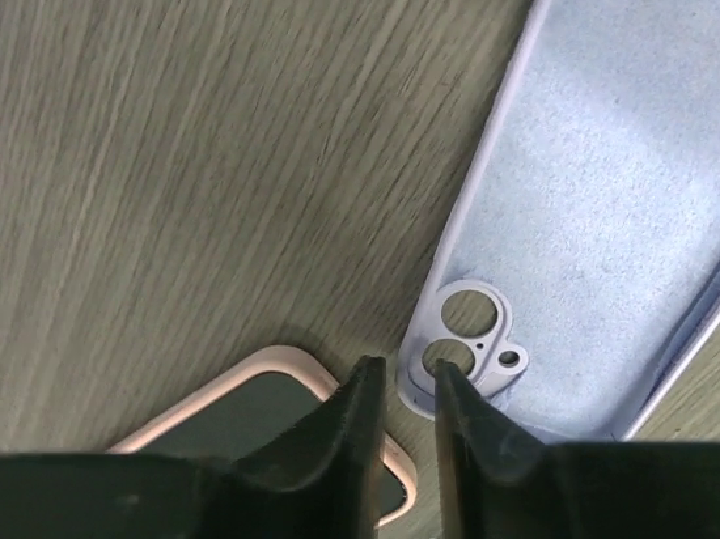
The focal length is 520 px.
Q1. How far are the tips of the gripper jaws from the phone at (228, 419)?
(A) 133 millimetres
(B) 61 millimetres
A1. B

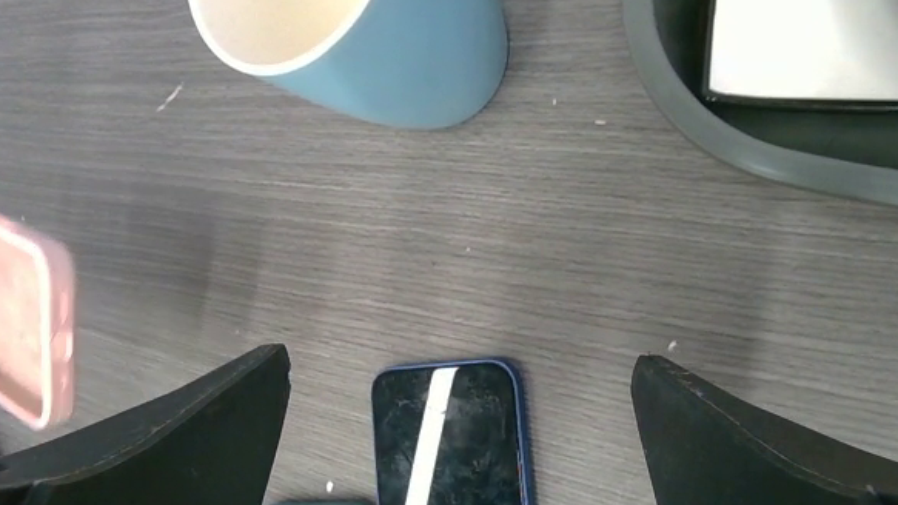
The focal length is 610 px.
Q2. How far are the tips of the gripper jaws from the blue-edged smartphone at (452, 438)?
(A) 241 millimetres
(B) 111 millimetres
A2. B

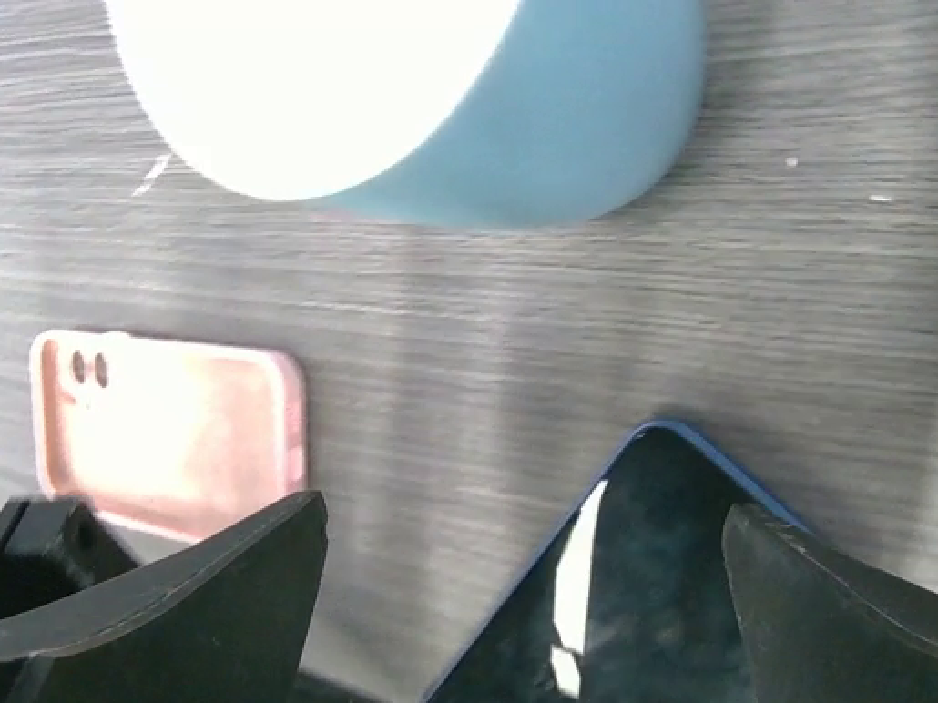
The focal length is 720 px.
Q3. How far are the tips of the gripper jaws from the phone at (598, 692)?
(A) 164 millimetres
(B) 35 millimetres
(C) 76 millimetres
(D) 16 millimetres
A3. C

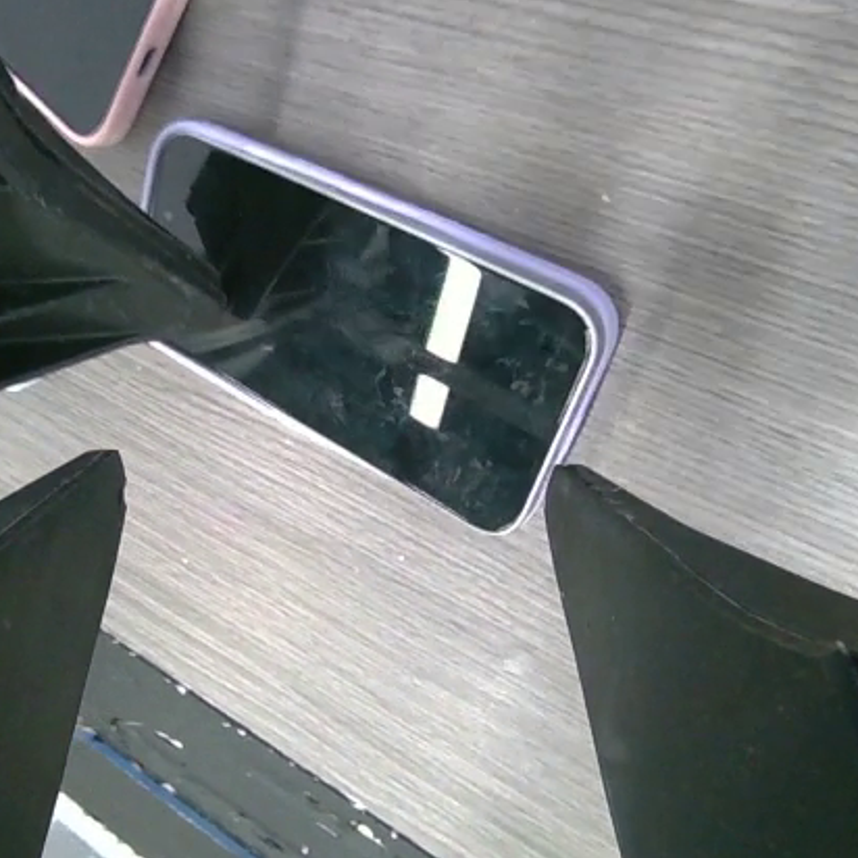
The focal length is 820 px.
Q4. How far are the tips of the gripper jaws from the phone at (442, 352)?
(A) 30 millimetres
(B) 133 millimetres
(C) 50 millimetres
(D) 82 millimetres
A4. D

